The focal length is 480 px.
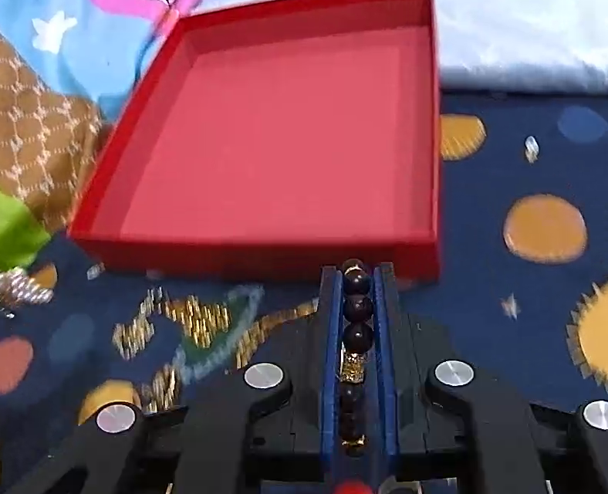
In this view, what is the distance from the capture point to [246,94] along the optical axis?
1.271 feet

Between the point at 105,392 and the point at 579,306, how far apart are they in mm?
270

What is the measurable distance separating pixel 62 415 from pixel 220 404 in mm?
239

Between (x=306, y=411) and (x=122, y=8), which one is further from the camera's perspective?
(x=122, y=8)

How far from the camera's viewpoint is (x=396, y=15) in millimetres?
364

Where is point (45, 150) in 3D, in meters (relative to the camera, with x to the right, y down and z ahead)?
(-0.246, -0.079, 0.397)

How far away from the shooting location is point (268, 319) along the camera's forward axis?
27.0cm

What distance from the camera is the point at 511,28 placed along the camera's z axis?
0.350m

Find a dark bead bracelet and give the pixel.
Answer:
[357, 332]

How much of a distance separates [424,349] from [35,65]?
1.659ft

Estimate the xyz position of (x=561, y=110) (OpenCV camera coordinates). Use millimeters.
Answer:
(196, -99, 317)

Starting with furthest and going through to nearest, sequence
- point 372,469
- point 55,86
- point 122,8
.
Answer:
point 122,8
point 55,86
point 372,469

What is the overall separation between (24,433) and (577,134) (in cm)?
43.0

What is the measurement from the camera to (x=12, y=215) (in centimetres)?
35.6

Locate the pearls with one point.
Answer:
(21, 285)

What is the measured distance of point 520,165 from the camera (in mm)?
295

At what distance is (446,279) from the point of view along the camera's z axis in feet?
0.837

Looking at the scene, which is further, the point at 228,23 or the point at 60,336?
the point at 228,23

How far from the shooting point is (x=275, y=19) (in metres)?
0.390
